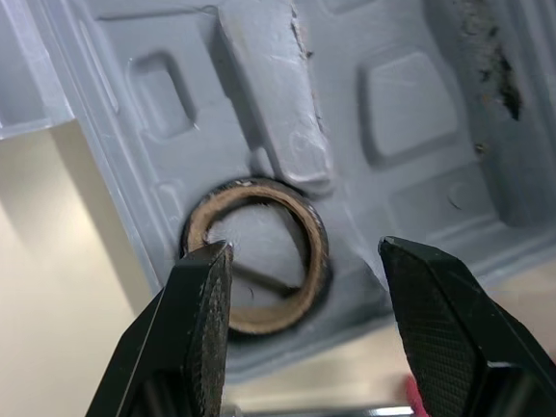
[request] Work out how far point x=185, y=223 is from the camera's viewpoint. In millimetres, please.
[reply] 105 millimetres
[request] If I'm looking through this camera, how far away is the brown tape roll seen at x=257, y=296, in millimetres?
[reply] 108 millimetres
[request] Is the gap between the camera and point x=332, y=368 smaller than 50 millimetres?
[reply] no
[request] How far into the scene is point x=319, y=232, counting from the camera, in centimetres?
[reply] 10.7 centimetres
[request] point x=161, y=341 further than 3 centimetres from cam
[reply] yes
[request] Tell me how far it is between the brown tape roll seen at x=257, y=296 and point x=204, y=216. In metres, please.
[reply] 0.028 metres
